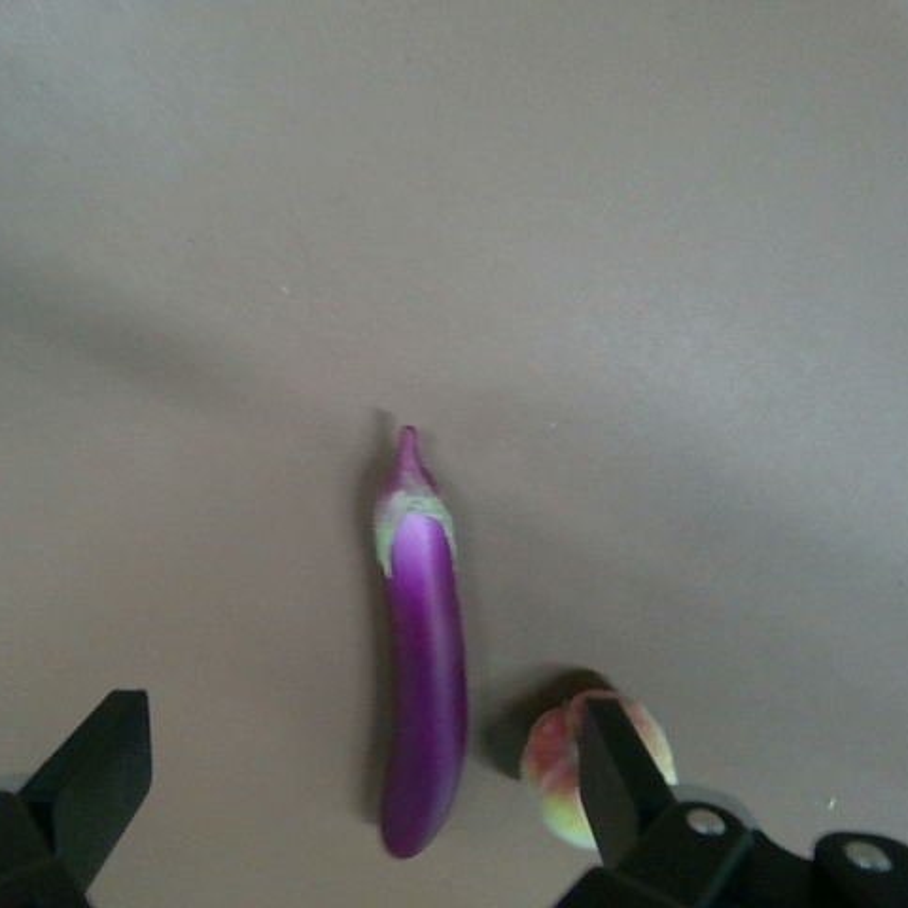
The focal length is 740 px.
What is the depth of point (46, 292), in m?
0.333
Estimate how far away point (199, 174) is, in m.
0.324
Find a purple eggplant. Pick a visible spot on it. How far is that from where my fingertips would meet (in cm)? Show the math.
Where the fingertips would meet: pixel (366, 739), depth ≈ 16.4 cm
Purple eggplant: pixel (417, 549), depth ≈ 35.0 cm
Forward = object depth - fingertip depth = 35.0 - 16.4 = 18.6 cm
Right of the fingertips ≈ 1.2 cm
Down from the fingertips ≈ -2.1 cm
Distance = √(forward² + right² + down²) = √(18.6² + 1.2² + (-2.1)²) = 18.8 cm
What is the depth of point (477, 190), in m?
0.335
